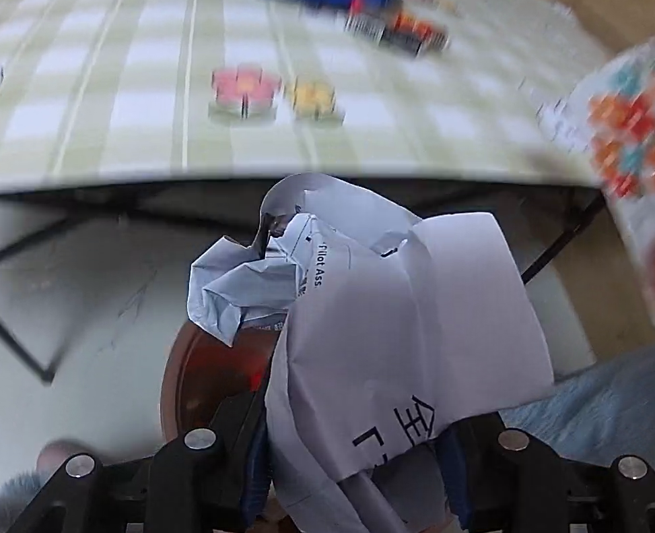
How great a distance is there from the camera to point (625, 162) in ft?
0.557

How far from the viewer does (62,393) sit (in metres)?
0.532

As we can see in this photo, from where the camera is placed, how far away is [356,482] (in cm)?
8.5

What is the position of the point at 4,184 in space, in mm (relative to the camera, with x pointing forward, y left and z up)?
(154, 159, 38)

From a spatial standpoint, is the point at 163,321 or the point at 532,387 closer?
the point at 532,387

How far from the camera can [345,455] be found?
8.3 cm

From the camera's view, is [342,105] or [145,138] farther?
[342,105]

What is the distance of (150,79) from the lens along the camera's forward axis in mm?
213

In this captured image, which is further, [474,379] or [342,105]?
[342,105]

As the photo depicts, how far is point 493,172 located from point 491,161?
0.011 m

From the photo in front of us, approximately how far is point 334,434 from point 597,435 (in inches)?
13.19

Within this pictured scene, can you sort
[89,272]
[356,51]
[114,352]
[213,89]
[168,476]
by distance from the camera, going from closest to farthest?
1. [168,476]
2. [213,89]
3. [356,51]
4. [114,352]
5. [89,272]

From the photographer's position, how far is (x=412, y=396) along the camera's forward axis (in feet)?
0.286

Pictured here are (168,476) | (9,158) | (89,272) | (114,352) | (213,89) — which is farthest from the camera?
(89,272)

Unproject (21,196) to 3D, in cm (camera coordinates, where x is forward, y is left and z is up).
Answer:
(16.0, 15.1, 3.2)

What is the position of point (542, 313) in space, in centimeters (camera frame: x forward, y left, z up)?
(83.0, -47.5, -10.8)

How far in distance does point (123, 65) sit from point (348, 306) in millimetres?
226

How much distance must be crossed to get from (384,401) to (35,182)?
0.596 feet

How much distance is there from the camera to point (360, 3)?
0.286 meters

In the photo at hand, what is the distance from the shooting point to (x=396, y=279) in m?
0.092

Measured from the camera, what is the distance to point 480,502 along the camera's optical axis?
6.3 centimetres

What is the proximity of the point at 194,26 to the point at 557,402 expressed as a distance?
47.7 cm

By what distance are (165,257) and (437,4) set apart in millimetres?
588
